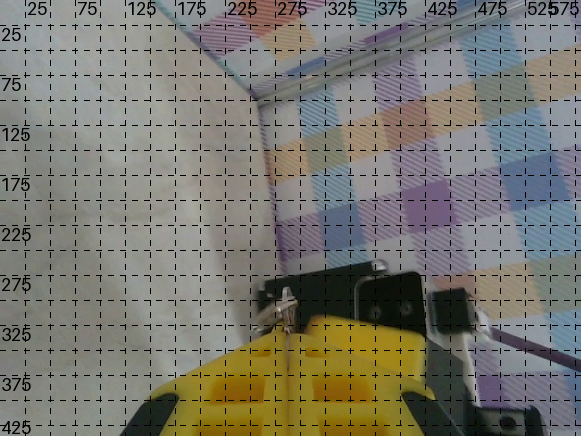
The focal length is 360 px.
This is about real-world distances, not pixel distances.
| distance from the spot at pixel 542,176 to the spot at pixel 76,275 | 71.0 cm |
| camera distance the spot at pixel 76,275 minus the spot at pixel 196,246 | -16.6 cm |
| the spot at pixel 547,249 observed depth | 59.6 cm |
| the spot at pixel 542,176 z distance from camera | 61.4 cm |
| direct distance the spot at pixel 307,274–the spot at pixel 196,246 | 17.8 cm |
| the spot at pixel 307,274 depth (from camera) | 55.3 cm |
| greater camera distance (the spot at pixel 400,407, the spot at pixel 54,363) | the spot at pixel 54,363 |
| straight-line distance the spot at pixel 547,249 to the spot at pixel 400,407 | 68.4 cm |
